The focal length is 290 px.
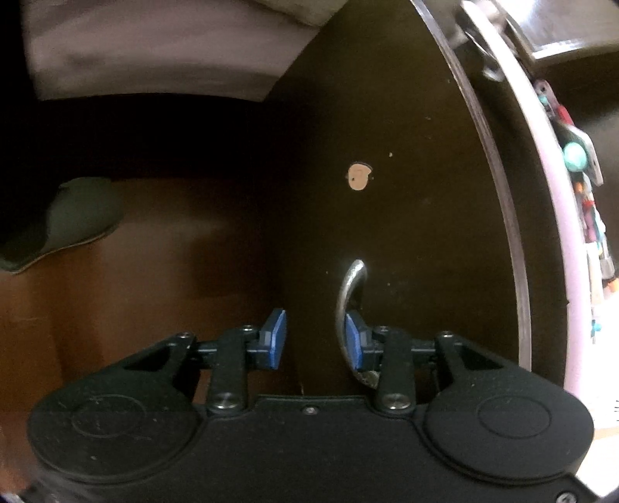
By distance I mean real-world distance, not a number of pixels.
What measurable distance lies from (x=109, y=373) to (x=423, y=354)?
3.94 inches

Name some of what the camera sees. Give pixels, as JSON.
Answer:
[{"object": "handle", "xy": [346, 305]}]

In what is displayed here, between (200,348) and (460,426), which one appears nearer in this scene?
(460,426)

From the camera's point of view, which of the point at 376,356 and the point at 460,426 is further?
the point at 376,356

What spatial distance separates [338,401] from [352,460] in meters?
0.020

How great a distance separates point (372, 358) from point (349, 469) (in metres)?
0.070

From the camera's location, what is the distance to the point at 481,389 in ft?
0.186

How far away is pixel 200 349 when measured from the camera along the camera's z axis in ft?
0.307

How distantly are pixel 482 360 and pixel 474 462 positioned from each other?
0.158ft

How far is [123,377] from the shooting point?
0.201 feet

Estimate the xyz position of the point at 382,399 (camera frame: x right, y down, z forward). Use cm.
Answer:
(1.6, 3.2, 6.1)

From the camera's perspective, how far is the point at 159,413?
0.050m

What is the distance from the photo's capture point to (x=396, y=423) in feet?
0.167

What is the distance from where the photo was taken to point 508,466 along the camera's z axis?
0.032m

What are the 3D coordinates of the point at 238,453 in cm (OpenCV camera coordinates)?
(-1.3, 3.5, 4.3)

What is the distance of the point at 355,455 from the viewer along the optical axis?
0.043m

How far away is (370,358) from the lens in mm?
108
